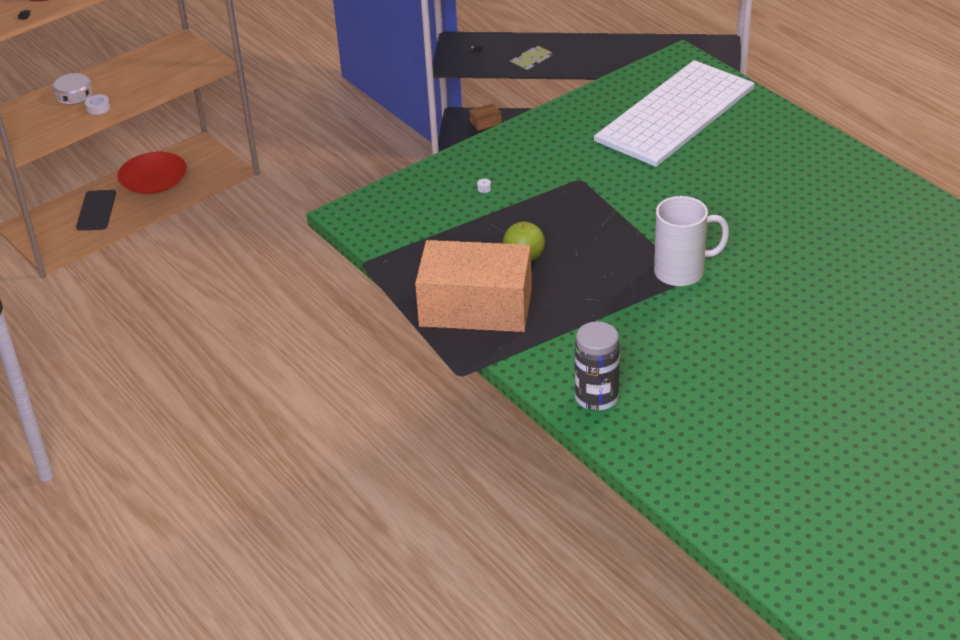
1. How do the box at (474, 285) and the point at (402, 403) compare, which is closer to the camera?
box at (474, 285)
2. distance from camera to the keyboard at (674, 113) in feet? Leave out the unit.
9.2
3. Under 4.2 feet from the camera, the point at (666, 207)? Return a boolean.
false
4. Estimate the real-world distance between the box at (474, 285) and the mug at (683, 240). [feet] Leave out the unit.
1.1
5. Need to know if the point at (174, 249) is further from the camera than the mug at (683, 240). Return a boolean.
true
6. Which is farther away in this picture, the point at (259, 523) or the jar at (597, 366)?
point at (259, 523)
